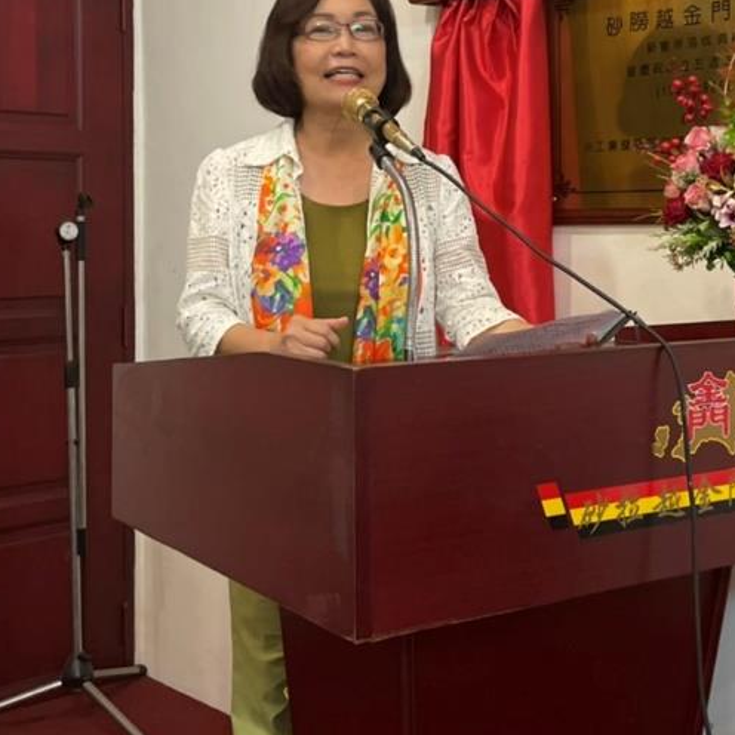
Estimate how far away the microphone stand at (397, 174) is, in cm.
141.4
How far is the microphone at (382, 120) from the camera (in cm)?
143.6
